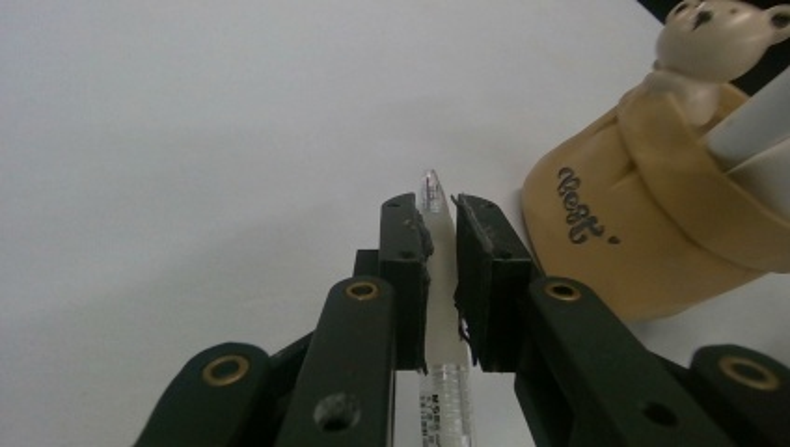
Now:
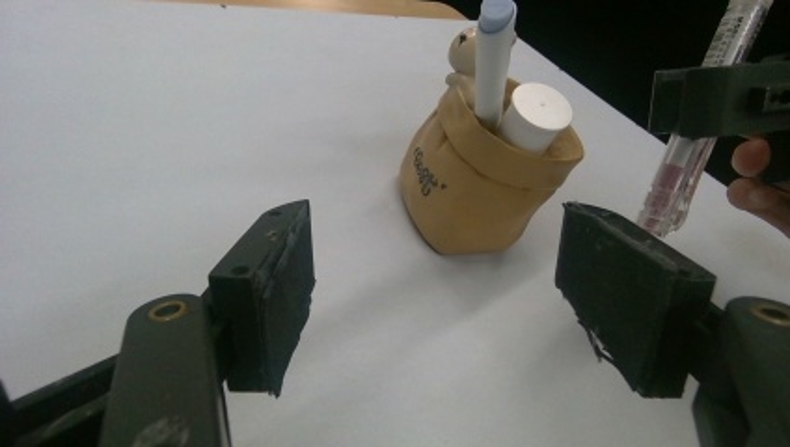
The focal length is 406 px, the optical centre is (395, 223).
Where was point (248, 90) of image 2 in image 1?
[332, 51]
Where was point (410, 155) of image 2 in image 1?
[550, 173]
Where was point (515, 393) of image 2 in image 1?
out of view
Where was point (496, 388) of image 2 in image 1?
out of view
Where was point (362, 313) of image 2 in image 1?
[479, 412]
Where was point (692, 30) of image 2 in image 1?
out of view
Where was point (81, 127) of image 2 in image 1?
[116, 91]
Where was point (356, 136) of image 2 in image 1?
[464, 128]
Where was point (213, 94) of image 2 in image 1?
[288, 53]
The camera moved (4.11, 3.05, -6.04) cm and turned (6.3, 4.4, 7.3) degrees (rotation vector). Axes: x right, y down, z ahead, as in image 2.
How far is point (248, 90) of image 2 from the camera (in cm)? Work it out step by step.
Match in image 1: (332, 51)
Lens distortion: small
Without the rotation = (332, 51) rotated by (-6.3, -4.4, -7.3) degrees = (284, 110)
Disparity in x = 284 − 248 = 36 px
Pixels from centre = 284 − 395 = -111 px
Depth = (focal length × move right − pixels from centre × move ahead) / disparity = (406 × 4.11 − (-111) × (-6.04)) / 36 = (1668.66 − 670.44) / 36 = 998.22 / 36 = 27.7 cm
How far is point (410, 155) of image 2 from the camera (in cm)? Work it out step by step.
Match in image 1: (550, 173)
Lens distortion: small
Without the rotation = (550, 173) rotated by (-6.3, -4.4, -7.3) degrees = (509, 202)
Disparity in x = 509 − 410 = 99 px
Pixels from centre = 509 − 395 = 114 px
Depth = (focal length × move right − pixels from centre × move ahead) / disparity = (406 × 4.11 − 114 × (-6.04)) / 99 = (1668.66 − (-688.56)) / 99 = 2357.22 / 99 = 23.8 cm
